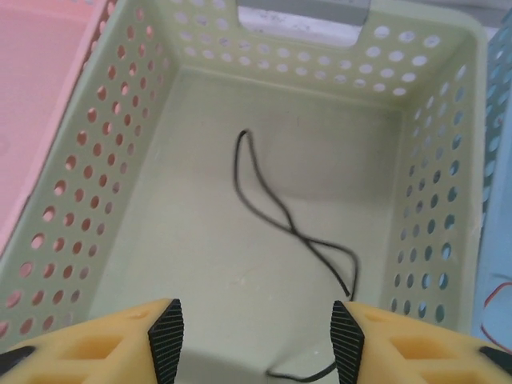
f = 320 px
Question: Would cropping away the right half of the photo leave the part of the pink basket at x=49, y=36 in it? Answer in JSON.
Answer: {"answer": "yes"}

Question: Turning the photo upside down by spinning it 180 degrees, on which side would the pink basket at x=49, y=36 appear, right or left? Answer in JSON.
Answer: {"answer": "right"}

